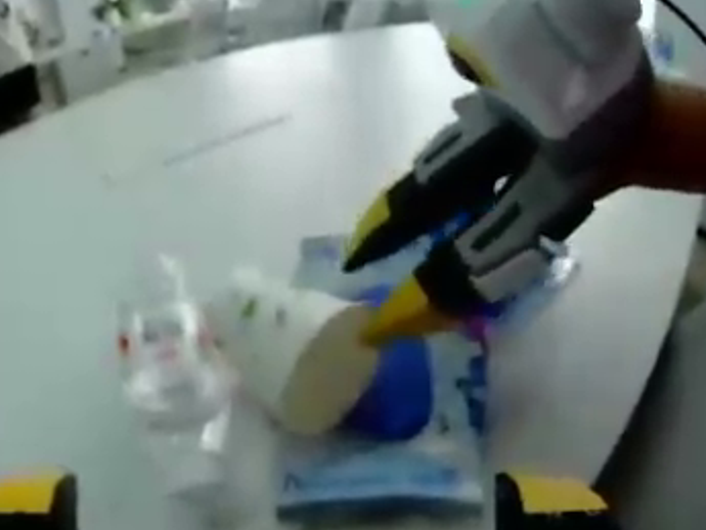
The camera sees the spot at pixel x=338, y=1 at a depth of 2377 mm.
As the crow flies, the paper cup at x=297, y=355 to the worktop at x=19, y=289 is 324 mm.
The depth of the spot at pixel x=125, y=25 is 2597 mm.
The spot at pixel x=400, y=310 lies at roughly 196 mm from the camera.
Looking at the worktop at x=19, y=289 and the blue packet at x=398, y=428, the camera sits closer to the blue packet.
